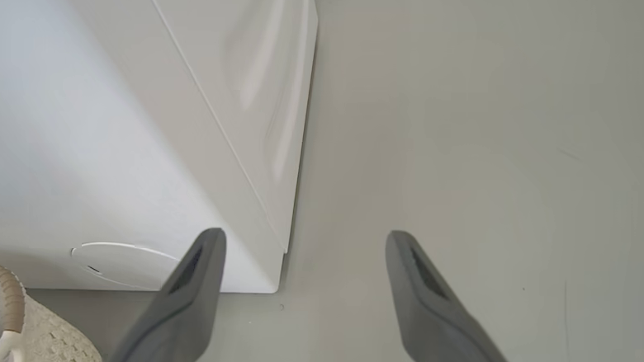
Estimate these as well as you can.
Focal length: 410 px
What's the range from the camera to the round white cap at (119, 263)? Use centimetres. About 29.8 cm
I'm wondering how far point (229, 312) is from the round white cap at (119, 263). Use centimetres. About 9.9 cm
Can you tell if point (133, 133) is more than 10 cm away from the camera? Yes
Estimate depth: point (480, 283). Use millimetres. About 313 mm
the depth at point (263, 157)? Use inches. About 11.7 in
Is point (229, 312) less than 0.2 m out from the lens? No
